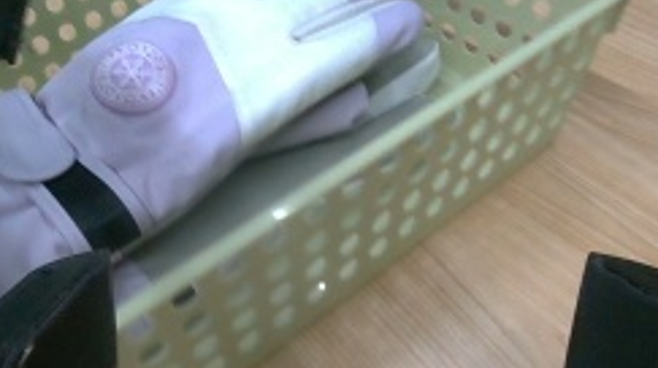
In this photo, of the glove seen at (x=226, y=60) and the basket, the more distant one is the glove.
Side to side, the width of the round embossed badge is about 0.028m.
